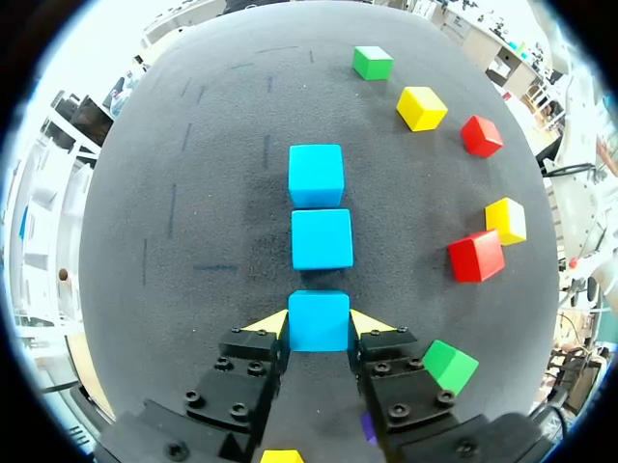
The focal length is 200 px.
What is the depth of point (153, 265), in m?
0.127
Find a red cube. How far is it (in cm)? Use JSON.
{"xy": [477, 256], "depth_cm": 10.0}
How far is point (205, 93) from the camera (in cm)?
16.2
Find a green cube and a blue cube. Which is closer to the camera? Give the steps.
Green cube: pixel (379, 71), depth ≈ 15.2 cm
Blue cube: pixel (316, 182), depth ≈ 10.6 cm
Depths: 10.6 < 15.2
Answer: blue cube
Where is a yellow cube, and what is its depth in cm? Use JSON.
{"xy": [421, 108], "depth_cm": 12.3}
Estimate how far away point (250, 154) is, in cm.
14.4
